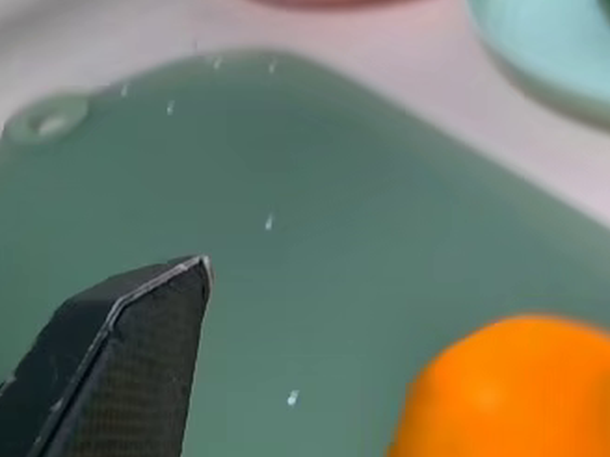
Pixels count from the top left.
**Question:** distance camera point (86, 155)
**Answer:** About 31.0 cm

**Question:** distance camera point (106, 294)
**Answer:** About 8.0 cm

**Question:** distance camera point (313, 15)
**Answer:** About 36.2 cm

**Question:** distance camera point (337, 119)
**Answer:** About 29.6 cm

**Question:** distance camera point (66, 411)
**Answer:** About 6.4 cm

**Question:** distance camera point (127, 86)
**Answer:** About 34.4 cm

